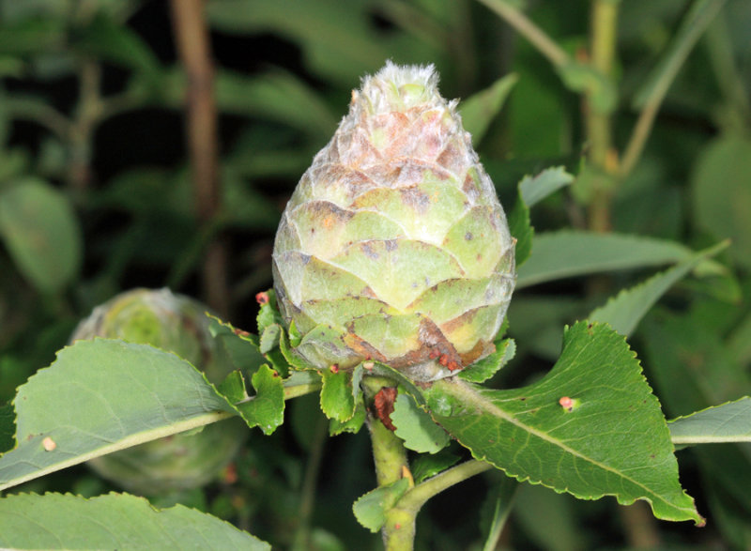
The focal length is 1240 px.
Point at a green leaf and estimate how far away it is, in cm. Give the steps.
Position in the image: (577, 429)
Edge pixels: (427, 390), (673, 455)
Apparent size = √((673 − 427)² + (455 − 390)²) = 254 px
Physical size ≈ 2.3 cm
Distance = focal length × physical size / apparent size = 1240 × 2.3 / 254 = 11.2 cm
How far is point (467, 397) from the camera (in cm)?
11.8
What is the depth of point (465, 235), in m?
0.111
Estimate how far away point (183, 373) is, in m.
0.117
